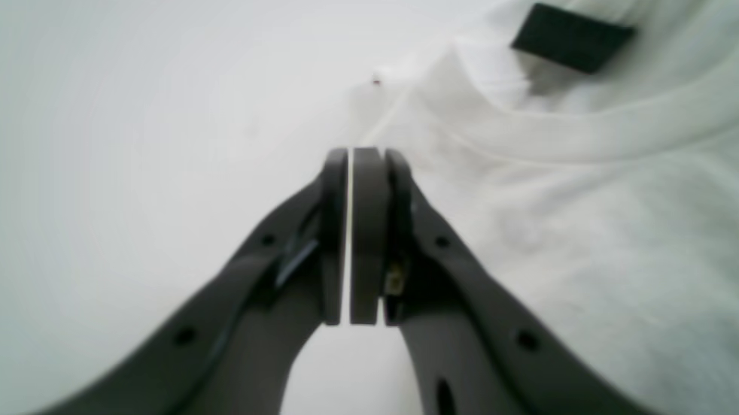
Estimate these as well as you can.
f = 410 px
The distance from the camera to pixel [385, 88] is 216 millimeters.
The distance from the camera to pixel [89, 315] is 203 millimeters.
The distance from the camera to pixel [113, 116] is 231 millimeters.
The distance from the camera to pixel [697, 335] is 157 millimeters.
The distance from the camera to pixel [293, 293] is 86 millimeters.
